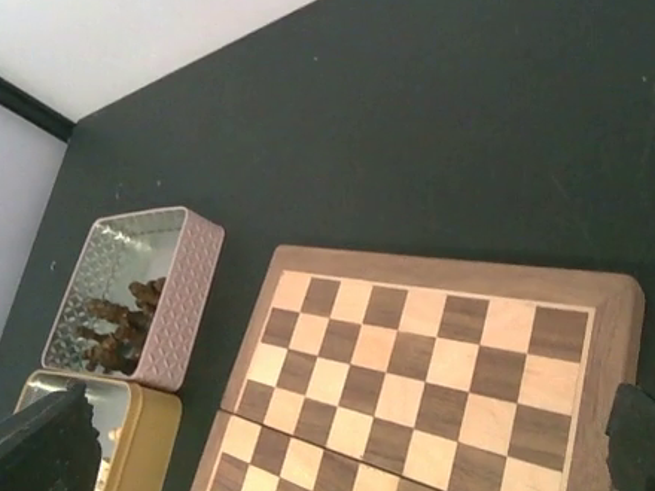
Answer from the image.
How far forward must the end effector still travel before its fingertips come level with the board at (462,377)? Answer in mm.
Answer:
210 mm
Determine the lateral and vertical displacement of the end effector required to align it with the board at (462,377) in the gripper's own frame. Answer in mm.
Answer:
Right 72 mm / down 177 mm
